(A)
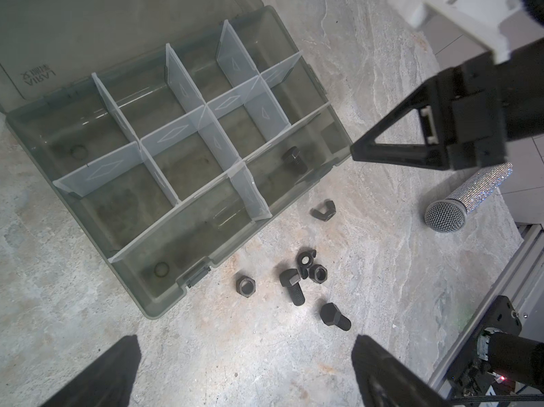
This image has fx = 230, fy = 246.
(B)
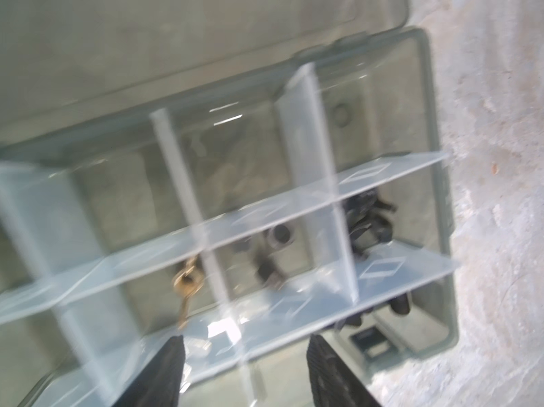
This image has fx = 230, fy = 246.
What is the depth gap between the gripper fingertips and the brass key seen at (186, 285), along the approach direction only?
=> 2.5 inches.
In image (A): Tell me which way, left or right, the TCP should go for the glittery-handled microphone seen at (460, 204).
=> Going by the photo, right.
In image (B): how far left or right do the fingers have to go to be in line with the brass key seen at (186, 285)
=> That's 1.6 inches left.
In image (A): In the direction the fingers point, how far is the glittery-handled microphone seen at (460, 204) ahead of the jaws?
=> 10.4 inches forward.
